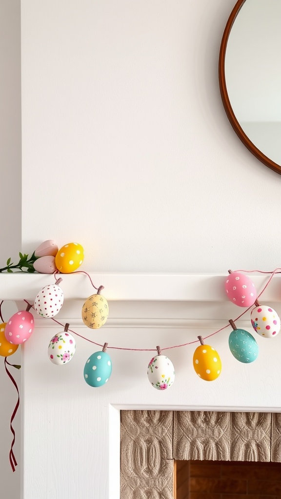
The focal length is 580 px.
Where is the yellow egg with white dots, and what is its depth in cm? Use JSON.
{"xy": [207, 362], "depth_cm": 105.1}
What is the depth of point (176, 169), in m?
1.176
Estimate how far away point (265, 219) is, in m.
1.165
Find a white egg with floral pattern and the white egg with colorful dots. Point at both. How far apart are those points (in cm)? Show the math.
White egg with floral pattern: at (160, 372), depth ≈ 104.7 cm
White egg with colorful dots: at (265, 321), depth ≈ 102.4 cm
Gap across the image ≈ 20.6 cm
Depth gap = 104.7 - 102.4 = 2.3 cm
Distance = √(gap across the image² + depth gap²) = √(20.6² + 2.3²) = 20.7 cm
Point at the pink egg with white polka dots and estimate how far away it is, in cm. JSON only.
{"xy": [19, 327], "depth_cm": 107.7}
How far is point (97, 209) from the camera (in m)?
1.184
